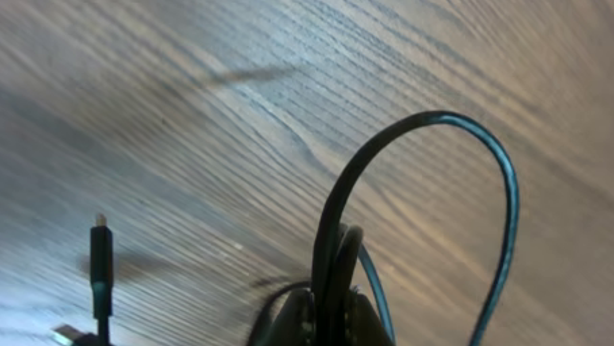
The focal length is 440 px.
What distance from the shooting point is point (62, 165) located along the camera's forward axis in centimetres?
24.3

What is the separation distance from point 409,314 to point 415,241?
0.06 meters

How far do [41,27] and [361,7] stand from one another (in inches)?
6.74

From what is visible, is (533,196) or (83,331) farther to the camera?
(533,196)

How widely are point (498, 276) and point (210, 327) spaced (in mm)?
227

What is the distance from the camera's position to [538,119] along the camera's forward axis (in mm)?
321

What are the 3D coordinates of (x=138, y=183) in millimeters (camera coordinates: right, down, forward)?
(-94, 5, 255)

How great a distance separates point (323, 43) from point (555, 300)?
1.008 ft

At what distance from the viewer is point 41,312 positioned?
260 mm

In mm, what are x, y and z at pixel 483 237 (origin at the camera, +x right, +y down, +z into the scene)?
(138, 50, 336)

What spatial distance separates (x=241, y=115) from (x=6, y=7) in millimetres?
123

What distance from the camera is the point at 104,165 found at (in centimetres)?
24.8

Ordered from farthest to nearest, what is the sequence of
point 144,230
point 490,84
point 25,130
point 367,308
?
point 490,84
point 144,230
point 25,130
point 367,308

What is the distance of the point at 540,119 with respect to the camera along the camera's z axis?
0.32 meters

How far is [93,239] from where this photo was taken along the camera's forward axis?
257 mm

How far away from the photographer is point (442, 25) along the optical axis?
0.917 ft

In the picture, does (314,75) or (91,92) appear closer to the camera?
(91,92)

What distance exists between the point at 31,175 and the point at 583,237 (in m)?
0.41

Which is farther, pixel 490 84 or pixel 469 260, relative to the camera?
pixel 469 260

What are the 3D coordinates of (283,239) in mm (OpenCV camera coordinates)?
(-15, 43, 289)

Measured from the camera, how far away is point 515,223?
0.34 m

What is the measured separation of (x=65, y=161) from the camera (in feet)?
0.79

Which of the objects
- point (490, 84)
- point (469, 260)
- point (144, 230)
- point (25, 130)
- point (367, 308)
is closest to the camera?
point (367, 308)
